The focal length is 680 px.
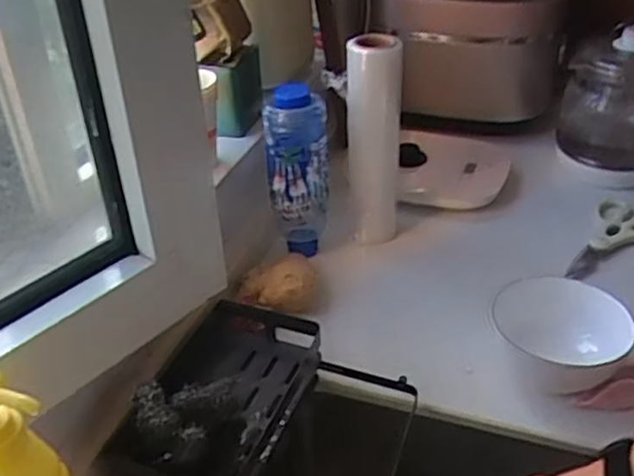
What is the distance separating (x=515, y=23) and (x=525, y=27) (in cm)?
3.1

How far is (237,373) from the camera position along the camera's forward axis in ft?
2.133

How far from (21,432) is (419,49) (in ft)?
2.684

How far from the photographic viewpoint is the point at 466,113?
1167 mm

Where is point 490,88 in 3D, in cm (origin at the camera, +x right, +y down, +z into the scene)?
(28.8, -25.1, 114.8)

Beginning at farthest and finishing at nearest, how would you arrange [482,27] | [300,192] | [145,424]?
[482,27], [300,192], [145,424]

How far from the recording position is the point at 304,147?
74.7cm

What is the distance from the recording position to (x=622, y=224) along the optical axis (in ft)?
2.879

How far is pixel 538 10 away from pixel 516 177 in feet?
1.095

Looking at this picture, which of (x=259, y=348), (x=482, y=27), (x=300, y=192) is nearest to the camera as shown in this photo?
(x=259, y=348)

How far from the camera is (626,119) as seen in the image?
0.964 metres

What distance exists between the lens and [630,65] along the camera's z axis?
0.876 m

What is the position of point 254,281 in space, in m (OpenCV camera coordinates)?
(-0.071, 0.049, 0.780)

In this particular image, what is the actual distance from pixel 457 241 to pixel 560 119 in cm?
29.6

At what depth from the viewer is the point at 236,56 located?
804mm

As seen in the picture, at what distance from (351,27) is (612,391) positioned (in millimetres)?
738

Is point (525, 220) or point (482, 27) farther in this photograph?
point (482, 27)

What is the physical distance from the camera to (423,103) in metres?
1.103

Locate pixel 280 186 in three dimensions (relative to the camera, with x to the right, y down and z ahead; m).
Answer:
(-0.042, -0.059, 0.781)

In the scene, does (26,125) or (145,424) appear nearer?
(145,424)

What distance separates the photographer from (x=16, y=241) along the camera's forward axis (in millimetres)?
619

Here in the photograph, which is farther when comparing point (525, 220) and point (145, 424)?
point (525, 220)

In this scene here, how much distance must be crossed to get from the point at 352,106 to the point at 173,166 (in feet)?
0.736
